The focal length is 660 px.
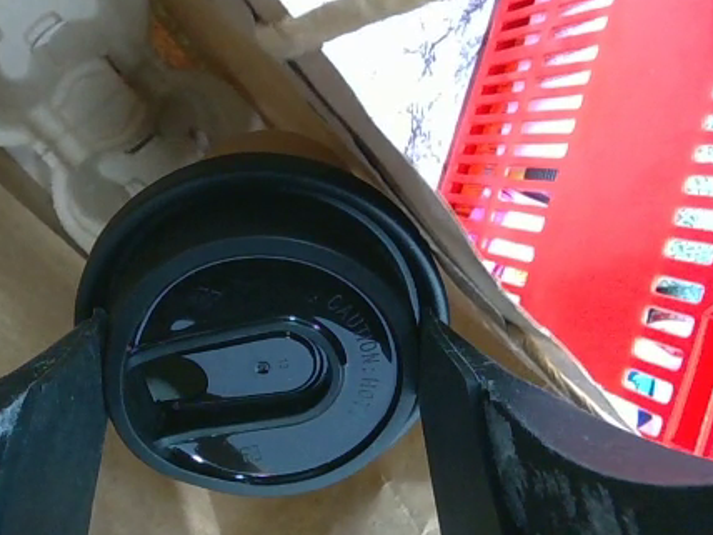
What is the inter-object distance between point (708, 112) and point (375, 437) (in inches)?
10.25

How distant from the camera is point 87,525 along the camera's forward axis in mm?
117

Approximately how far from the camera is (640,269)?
33.0cm

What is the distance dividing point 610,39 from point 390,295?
314 mm

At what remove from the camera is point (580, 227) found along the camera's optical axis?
366mm

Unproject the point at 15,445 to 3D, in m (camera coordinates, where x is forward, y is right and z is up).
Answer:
(0.086, -0.047, -0.025)

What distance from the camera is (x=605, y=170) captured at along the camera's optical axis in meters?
0.362

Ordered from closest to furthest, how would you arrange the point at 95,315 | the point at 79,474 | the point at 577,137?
the point at 79,474 → the point at 95,315 → the point at 577,137

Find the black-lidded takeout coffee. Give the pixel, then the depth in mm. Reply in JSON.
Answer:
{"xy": [255, 285], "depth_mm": 134}

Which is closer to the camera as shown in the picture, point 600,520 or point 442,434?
point 600,520

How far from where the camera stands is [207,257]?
5.00 inches

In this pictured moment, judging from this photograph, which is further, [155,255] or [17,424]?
[155,255]

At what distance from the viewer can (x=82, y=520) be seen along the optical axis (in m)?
0.113

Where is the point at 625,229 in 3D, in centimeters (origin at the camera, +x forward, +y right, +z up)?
(34.3, 13.5, 2.0)

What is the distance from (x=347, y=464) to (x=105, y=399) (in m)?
0.057

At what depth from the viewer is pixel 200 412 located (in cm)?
14.6

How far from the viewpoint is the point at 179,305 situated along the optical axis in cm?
13.4
